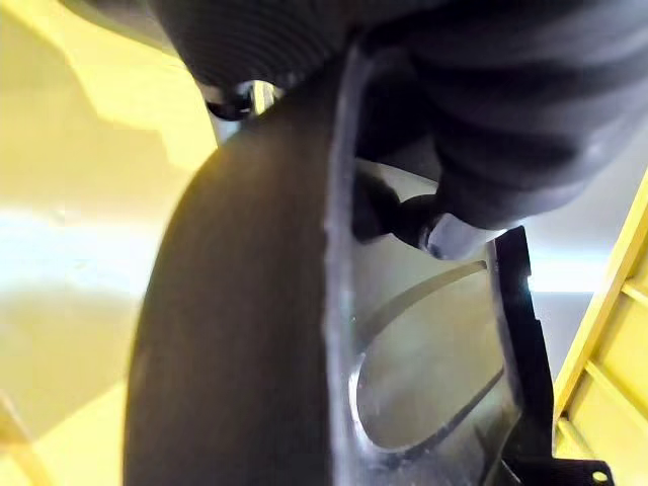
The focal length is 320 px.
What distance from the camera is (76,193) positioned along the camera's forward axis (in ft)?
0.518

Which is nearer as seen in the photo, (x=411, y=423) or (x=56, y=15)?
(x=411, y=423)

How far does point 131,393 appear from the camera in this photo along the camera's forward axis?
0.204ft

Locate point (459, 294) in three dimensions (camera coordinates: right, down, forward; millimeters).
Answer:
(62, 16, 152)

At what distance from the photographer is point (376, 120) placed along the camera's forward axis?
3.77 inches

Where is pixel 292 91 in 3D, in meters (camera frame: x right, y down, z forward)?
(-0.010, -0.043, 0.079)

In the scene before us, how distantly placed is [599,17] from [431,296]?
0.316 ft

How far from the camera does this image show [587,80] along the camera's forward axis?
6.1 cm

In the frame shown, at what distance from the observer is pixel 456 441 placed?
115mm

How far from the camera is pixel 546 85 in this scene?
6.3cm

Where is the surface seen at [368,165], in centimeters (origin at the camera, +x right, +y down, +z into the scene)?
(1.5, -3.8, 12.3)

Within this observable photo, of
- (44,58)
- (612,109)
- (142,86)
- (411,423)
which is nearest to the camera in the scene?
(612,109)

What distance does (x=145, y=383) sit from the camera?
0.206 ft

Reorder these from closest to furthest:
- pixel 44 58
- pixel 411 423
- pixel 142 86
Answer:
pixel 411 423 < pixel 44 58 < pixel 142 86

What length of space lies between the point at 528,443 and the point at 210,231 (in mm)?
188

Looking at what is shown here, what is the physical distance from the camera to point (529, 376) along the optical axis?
0.239 meters

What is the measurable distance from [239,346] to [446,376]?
0.310 ft

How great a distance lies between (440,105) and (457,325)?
0.333 feet

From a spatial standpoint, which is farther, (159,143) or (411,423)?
(159,143)

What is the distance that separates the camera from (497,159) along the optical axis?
0.079 m

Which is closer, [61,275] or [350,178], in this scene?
[350,178]

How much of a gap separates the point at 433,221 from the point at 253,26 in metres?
0.080

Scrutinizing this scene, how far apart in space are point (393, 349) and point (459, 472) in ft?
0.207
